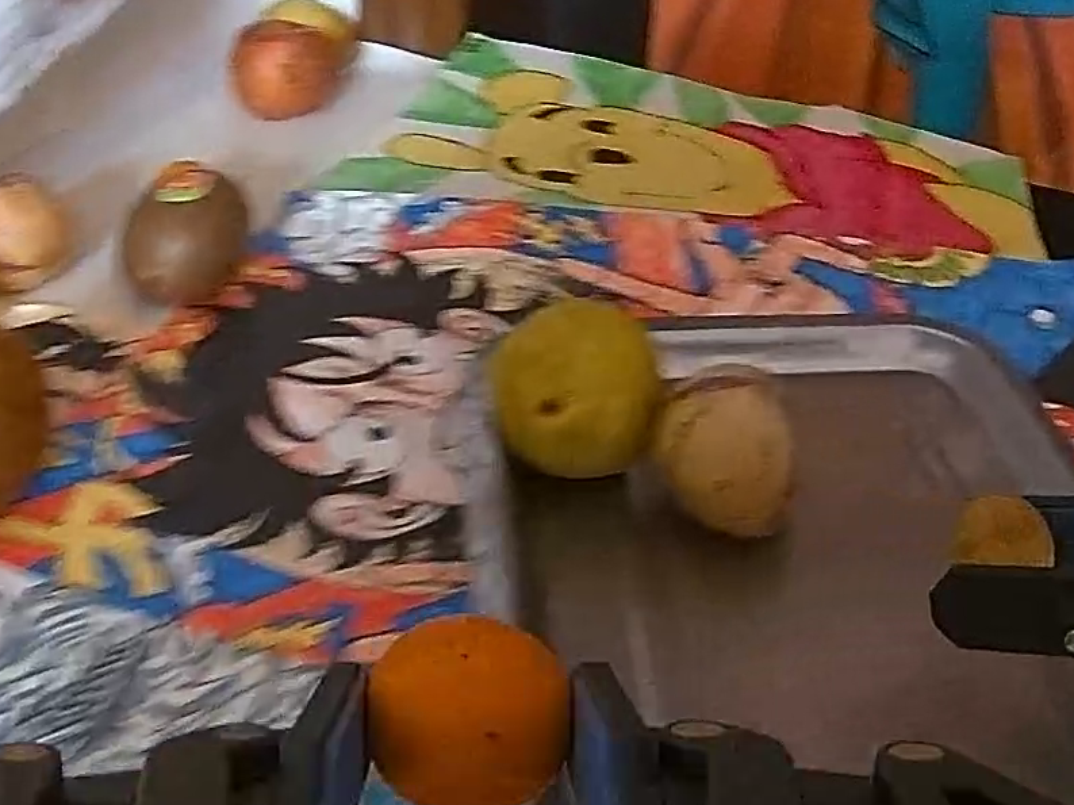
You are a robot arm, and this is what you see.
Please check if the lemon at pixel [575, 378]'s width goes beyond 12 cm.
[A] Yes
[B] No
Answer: B
